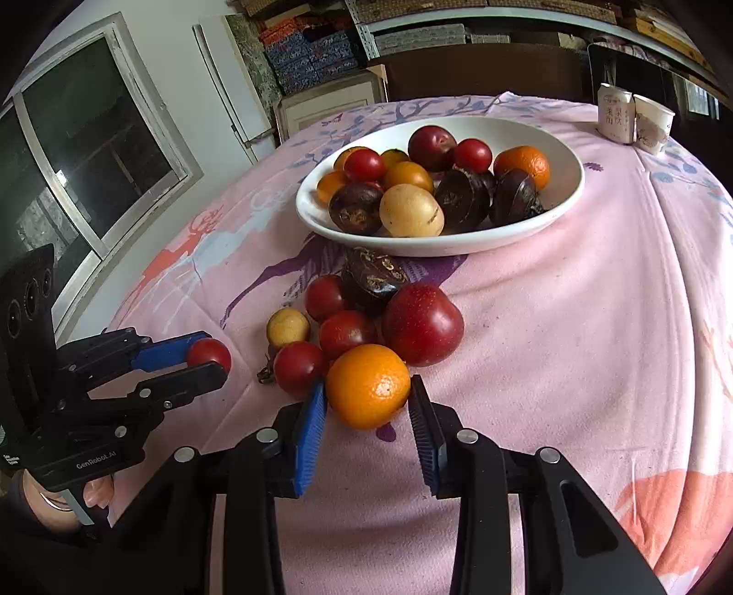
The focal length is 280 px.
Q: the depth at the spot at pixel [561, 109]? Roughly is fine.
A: About 33 centimetres.
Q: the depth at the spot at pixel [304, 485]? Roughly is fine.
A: About 7 centimetres.
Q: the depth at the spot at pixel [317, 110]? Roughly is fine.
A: About 111 centimetres.
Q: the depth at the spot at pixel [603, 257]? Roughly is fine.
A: About 14 centimetres.
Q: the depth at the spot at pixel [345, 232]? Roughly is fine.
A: About 20 centimetres.
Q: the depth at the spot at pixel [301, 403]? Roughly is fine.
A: About 10 centimetres.
